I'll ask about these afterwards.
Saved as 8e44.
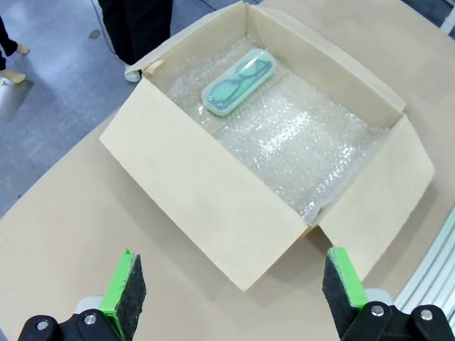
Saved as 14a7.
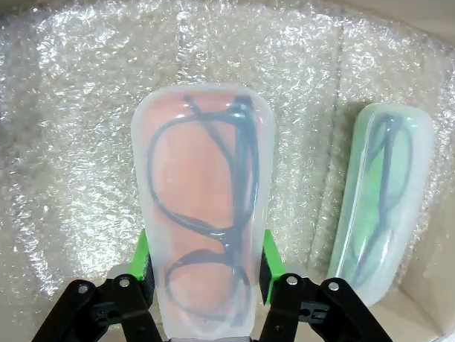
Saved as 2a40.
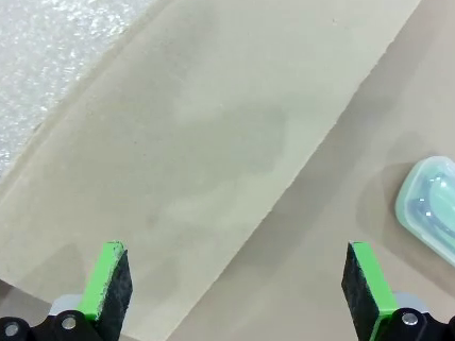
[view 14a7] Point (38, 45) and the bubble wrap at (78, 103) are 4.7cm apart.
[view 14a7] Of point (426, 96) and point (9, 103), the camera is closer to point (9, 103).
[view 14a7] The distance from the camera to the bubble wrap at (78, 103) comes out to 13.3cm.
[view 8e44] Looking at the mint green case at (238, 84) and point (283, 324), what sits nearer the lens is point (283, 324).
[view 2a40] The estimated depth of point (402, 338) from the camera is 8.3cm.
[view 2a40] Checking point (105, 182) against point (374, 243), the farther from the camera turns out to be point (374, 243).
